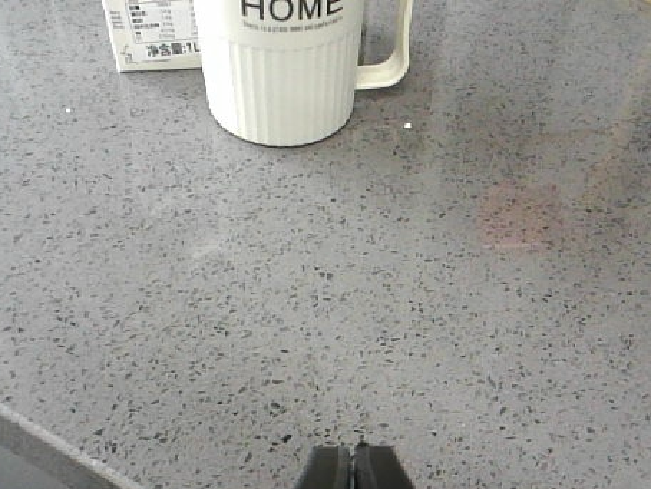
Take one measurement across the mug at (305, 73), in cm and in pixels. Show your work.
Physical span ≈ 9.8 cm
Edge pixels: (204, 73), (406, 73)
Apparent span = 406 − 204 = 202 px
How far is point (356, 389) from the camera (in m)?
0.251
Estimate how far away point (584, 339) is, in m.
0.271
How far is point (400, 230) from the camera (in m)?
0.302
